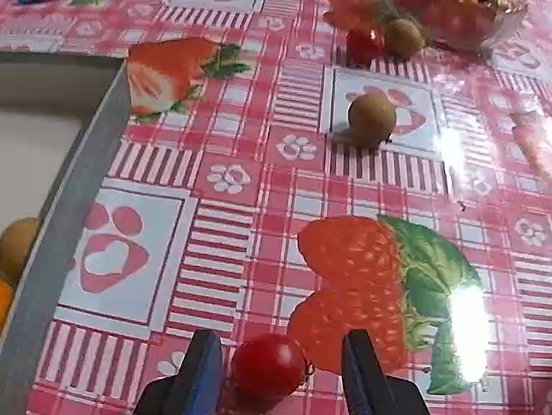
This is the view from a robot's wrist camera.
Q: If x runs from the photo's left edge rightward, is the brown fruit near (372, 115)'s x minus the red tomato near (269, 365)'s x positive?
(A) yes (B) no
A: A
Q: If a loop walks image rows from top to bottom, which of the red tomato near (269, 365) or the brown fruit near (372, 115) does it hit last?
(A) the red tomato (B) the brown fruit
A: A
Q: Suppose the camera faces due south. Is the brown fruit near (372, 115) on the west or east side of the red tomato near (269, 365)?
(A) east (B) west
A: B
